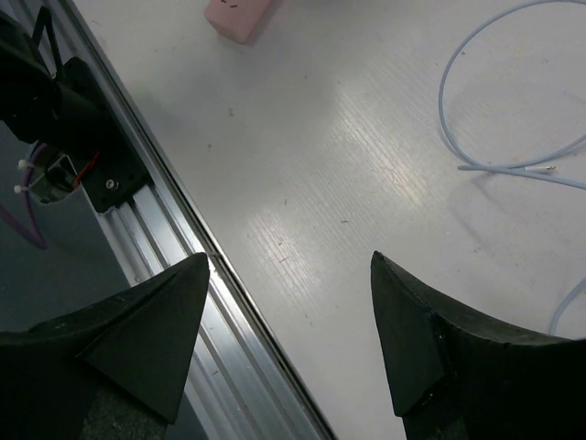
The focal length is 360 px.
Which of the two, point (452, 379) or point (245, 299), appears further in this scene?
point (245, 299)

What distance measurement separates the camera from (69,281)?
15.24 inches

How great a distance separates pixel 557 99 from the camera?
11.22 inches

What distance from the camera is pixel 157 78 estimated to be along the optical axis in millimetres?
405

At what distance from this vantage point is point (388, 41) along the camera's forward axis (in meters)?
0.334

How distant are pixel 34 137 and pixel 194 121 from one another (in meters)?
0.148

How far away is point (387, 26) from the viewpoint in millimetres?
337

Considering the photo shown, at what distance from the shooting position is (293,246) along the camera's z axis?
327 mm

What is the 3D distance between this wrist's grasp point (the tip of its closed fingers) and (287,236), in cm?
18.1

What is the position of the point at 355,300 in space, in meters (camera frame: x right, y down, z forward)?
(0.047, 0.069, 0.303)

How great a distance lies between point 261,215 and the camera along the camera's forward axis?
1.118ft

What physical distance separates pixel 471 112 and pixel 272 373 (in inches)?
11.09

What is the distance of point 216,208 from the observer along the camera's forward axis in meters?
0.356

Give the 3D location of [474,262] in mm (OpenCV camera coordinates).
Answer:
(138, 35, 282)

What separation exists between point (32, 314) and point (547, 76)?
555 millimetres

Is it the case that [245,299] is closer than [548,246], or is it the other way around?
[548,246]

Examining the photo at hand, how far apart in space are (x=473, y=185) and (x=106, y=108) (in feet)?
1.271

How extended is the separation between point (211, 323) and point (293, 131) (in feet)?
0.646

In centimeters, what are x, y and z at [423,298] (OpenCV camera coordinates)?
(3.3, 2.1, 9.5)

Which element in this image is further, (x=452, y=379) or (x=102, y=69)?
(x=102, y=69)

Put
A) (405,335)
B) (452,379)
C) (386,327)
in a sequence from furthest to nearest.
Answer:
(386,327), (405,335), (452,379)

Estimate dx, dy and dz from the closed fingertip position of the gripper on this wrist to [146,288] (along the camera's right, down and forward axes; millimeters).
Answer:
(-39, 2, -46)

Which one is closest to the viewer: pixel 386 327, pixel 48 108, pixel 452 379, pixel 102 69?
pixel 452 379

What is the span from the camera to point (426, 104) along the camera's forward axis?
314mm

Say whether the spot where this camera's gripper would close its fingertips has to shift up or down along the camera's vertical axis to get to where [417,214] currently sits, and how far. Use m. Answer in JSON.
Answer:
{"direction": "up", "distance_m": 0.021}

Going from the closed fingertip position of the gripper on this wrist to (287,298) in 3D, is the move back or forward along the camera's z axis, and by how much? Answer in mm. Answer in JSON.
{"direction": "forward", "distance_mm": 171}

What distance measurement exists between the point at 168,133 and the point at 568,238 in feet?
1.248
